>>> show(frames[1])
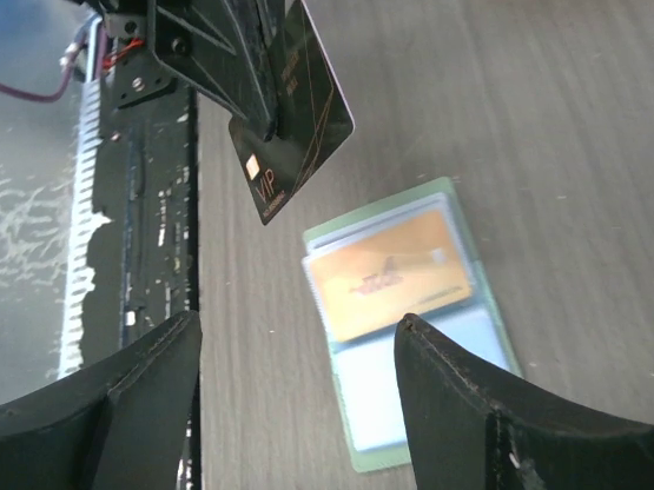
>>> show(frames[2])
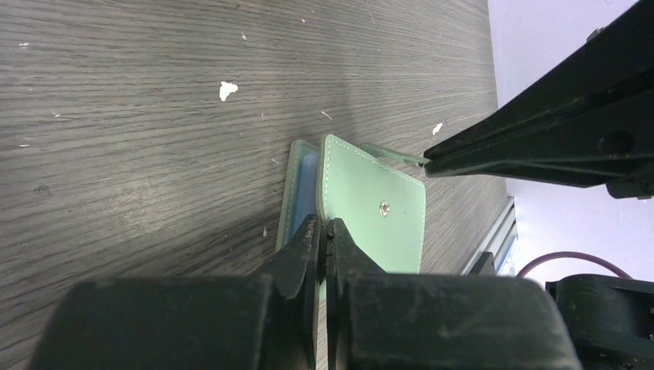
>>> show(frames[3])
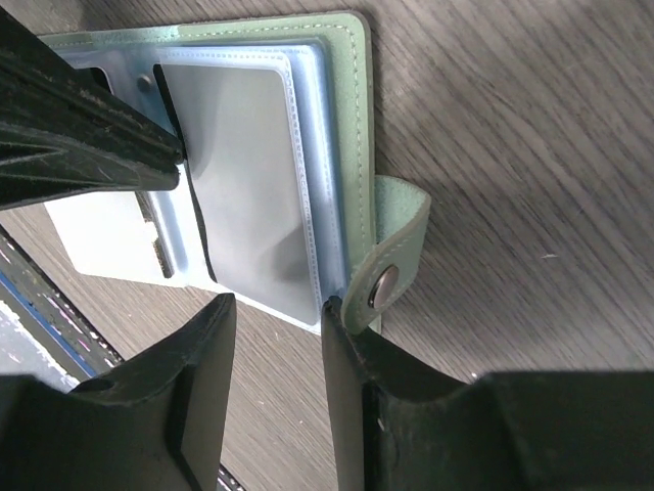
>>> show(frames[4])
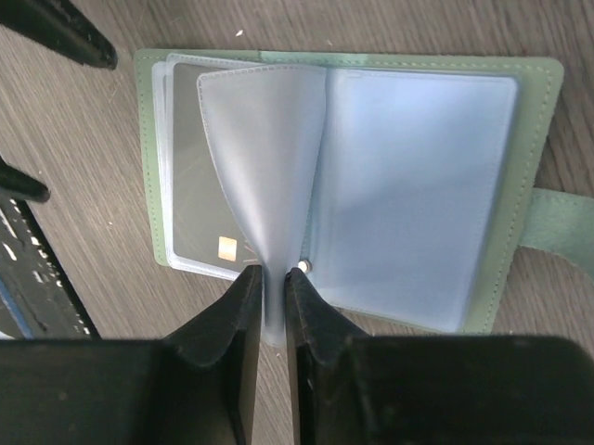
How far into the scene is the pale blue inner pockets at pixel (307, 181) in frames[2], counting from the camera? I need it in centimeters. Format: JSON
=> {"value_cm": 16.4}
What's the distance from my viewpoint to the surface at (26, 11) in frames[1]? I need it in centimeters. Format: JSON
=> {"value_cm": 61.2}
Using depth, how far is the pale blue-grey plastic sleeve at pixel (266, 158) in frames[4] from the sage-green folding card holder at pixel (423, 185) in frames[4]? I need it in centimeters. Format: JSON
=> {"value_cm": 5.6}
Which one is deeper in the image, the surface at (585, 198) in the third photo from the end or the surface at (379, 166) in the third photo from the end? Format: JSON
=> {"value": "surface at (585, 198) in the third photo from the end"}
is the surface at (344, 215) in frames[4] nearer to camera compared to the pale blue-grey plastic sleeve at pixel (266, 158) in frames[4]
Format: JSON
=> {"value": false}
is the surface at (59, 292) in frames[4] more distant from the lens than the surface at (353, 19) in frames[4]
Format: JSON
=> {"value": true}
